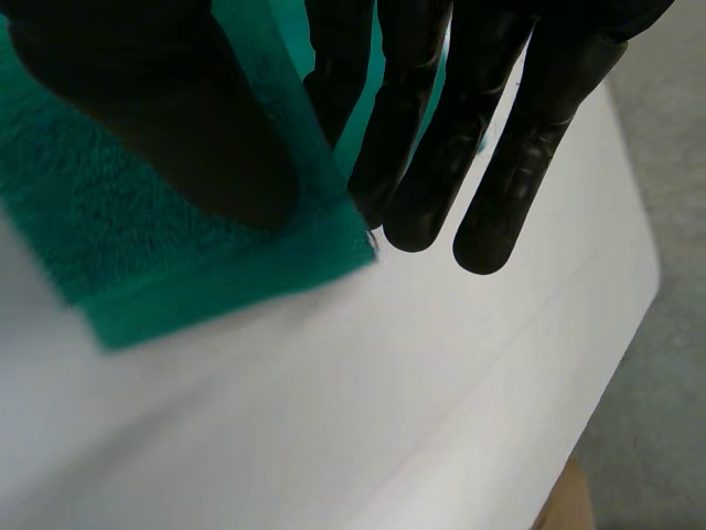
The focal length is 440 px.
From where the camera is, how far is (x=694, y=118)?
53.5cm

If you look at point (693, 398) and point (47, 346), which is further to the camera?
point (693, 398)

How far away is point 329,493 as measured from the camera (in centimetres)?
21.7

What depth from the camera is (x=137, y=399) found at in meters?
0.165

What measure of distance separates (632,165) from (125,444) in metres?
0.675

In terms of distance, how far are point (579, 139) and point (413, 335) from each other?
0.355 meters

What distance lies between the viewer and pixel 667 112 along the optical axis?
550mm

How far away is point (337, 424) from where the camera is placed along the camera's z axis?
8.84 inches

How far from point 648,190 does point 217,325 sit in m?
0.636

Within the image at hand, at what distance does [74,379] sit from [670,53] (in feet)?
2.243

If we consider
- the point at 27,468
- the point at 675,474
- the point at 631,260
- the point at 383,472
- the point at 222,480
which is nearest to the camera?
the point at 27,468

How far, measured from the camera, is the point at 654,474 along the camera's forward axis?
77.0 cm

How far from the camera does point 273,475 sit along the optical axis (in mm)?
198

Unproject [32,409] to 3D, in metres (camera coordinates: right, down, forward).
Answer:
(-0.106, 0.049, 0.144)

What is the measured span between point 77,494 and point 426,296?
0.663 feet

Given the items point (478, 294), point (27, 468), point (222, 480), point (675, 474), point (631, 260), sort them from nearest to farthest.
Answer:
point (27, 468), point (222, 480), point (478, 294), point (631, 260), point (675, 474)

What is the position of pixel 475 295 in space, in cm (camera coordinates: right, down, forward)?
(9.2, 2.5, 31.5)

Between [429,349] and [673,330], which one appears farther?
[673,330]

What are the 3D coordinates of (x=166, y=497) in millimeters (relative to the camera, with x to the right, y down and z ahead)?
(-71, 92, 168)

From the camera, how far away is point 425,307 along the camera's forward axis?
27.8 centimetres

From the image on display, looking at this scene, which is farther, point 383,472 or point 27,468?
point 383,472

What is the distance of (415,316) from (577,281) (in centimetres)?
24.6

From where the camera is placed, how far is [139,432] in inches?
6.46
